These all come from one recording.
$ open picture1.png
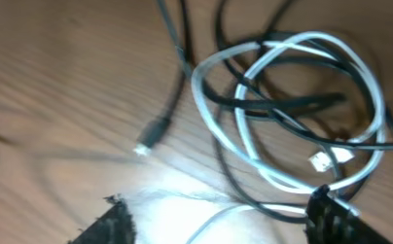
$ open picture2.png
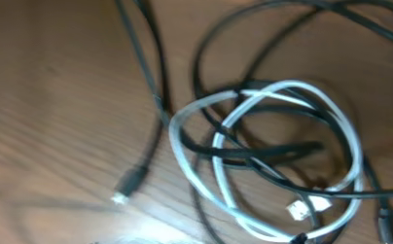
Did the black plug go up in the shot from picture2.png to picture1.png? Yes.
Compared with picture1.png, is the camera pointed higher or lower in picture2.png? Higher.
